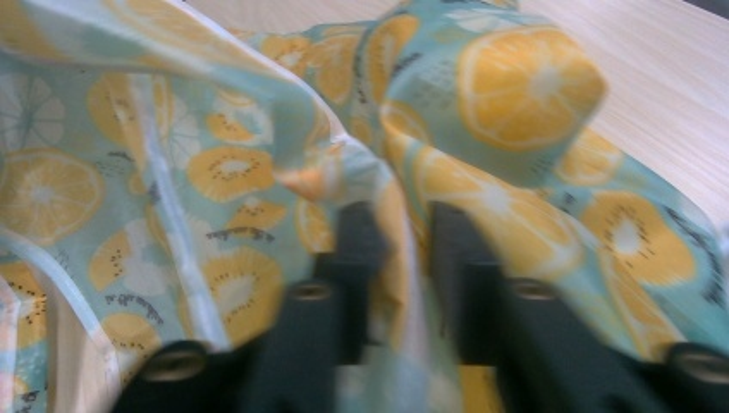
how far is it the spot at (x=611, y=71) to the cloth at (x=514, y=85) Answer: About 259 millimeters
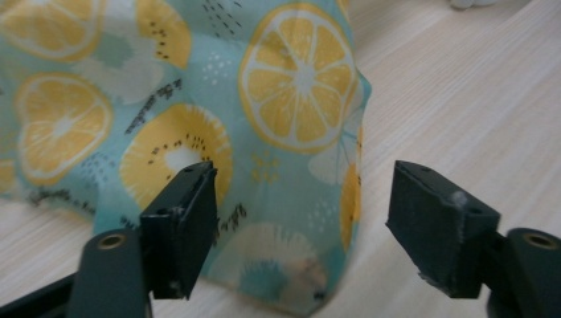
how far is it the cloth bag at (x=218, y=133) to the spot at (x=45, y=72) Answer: About 93 millimeters
